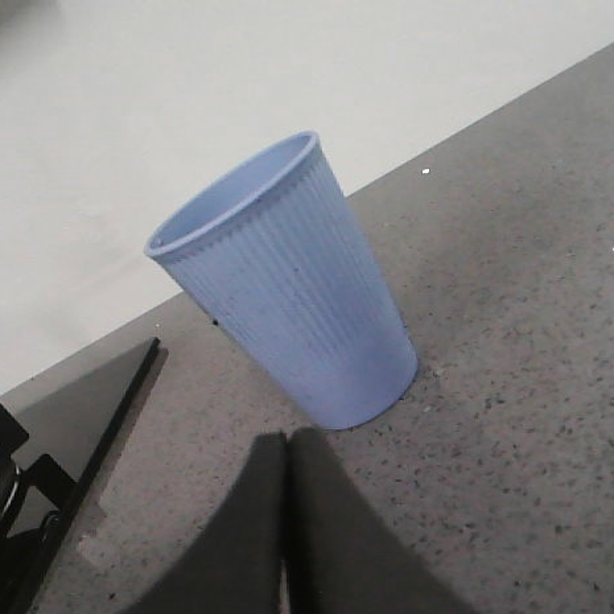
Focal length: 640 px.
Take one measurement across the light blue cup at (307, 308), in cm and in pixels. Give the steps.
Physical span: about 12.5 cm
Endpoints: (219, 177), (378, 414)
Span in the image = sqrt((378 - 219)^2 + (414 - 177)^2) = 285 px
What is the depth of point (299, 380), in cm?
25.4
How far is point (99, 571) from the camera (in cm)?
29.2
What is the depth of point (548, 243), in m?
0.302
